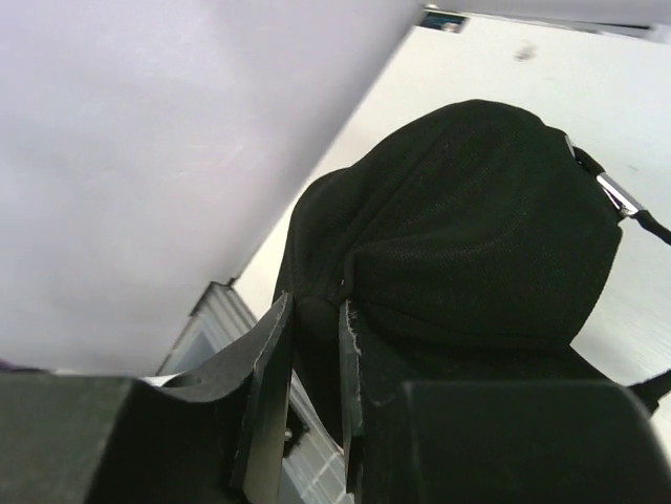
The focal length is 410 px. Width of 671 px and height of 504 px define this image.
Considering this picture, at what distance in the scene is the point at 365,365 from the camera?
0.08m

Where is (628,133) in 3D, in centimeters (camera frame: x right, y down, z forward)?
(37.6, -16.0, 52.2)

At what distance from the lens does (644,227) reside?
1.504 feet

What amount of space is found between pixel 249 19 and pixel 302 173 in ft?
1.06

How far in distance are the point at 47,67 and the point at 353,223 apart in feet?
2.11

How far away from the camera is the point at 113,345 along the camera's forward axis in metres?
0.87

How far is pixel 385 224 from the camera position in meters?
0.16

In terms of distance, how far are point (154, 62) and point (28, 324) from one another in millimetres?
522

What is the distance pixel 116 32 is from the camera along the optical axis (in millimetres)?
598

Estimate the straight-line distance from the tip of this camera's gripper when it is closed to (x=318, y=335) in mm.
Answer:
16

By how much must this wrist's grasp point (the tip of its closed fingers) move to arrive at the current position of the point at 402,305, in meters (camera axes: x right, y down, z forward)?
(0.031, 0.001, 0.005)

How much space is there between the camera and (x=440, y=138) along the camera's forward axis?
0.17 m

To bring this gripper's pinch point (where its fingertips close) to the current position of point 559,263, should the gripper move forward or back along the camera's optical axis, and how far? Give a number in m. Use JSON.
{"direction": "forward", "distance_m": 0.020}

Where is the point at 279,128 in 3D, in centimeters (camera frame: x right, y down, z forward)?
(-11.4, -26.2, 83.1)

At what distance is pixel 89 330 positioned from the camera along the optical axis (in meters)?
0.82

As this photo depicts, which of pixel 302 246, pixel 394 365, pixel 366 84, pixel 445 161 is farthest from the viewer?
pixel 366 84

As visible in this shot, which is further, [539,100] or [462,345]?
[539,100]

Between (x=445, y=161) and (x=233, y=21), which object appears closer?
(x=445, y=161)

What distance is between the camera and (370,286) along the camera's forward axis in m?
0.15

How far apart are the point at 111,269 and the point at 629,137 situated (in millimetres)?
867

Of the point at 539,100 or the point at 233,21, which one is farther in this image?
the point at 233,21

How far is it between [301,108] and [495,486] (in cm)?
87.1

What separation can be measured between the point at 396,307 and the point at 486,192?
64 mm

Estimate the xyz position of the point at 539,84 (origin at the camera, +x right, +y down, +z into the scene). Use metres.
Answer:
(0.310, -0.264, 0.619)

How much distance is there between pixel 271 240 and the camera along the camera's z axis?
87.8 cm

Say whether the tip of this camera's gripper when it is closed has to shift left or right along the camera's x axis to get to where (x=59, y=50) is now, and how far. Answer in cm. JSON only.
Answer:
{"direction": "left", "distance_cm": 38.4}

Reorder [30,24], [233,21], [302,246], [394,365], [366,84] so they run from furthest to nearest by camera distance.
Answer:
1. [366,84]
2. [233,21]
3. [30,24]
4. [302,246]
5. [394,365]
